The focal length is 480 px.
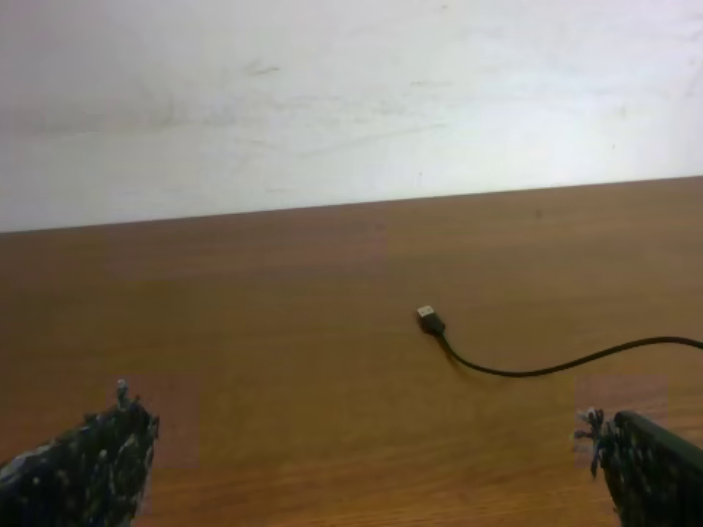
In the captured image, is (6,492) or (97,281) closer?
(6,492)

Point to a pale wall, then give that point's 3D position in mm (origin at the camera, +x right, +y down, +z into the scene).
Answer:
(356,88), at (7, -207, 563)

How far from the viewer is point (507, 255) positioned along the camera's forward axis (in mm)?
480

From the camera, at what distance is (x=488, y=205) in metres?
0.588

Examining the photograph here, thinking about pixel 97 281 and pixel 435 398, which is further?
pixel 97 281

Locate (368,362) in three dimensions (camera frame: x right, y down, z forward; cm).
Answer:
(1.3, 7.4, 35.7)

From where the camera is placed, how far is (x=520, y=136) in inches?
23.57

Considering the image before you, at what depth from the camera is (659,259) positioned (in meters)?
0.451

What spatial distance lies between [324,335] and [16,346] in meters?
0.253

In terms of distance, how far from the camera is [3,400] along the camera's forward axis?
0.352m

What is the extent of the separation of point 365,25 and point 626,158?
39.0 centimetres

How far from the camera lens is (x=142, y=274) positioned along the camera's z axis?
49.5 cm

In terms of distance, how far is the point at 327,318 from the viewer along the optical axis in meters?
0.410

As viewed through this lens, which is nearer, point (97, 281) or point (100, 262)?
point (97, 281)

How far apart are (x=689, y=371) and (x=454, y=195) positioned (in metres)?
0.362

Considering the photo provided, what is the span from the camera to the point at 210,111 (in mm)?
568

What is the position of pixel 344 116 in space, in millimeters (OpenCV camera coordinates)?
(-7, -178, 578)

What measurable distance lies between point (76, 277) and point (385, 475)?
0.389m
